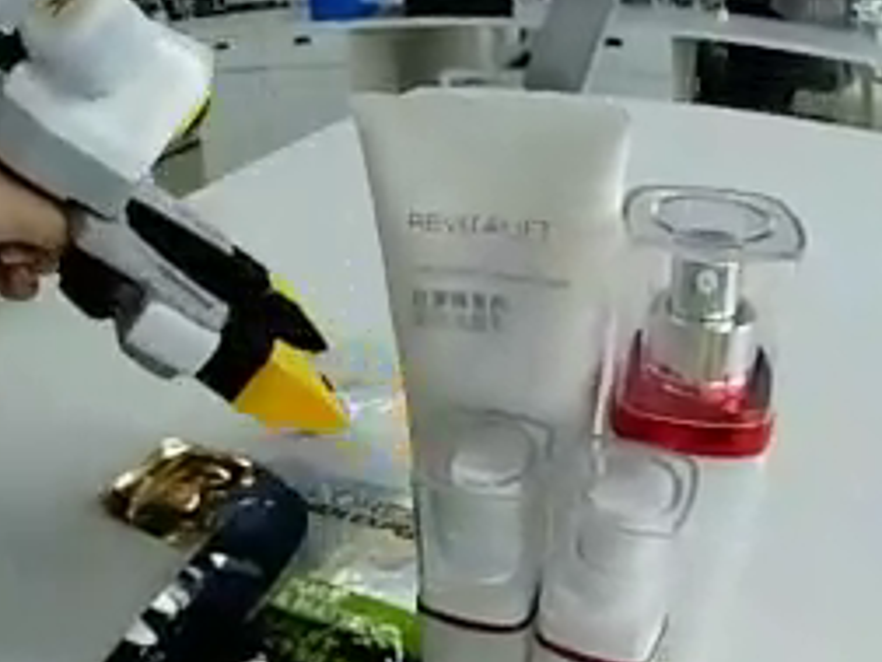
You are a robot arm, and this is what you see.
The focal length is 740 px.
Question: teleop here, will the white tube at (498, 183) fit between the pads at 100 mm open? Reply YES or NO.
Answer: YES

